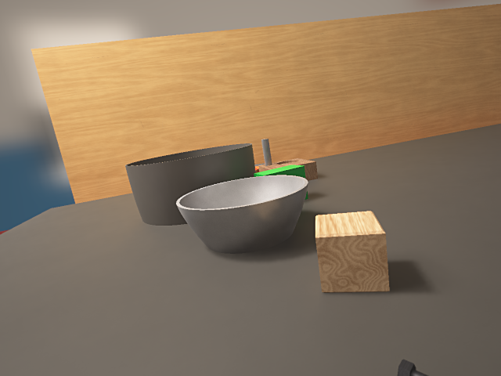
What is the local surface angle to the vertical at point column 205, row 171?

1°

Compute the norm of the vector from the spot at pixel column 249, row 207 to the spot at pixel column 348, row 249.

9 centimetres

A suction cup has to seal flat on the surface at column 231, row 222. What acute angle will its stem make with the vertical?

71°

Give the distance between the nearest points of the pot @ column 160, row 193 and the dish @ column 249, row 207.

2 centimetres

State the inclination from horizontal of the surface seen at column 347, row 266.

90°

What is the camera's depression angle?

12°

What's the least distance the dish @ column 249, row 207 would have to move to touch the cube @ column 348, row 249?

4 centimetres

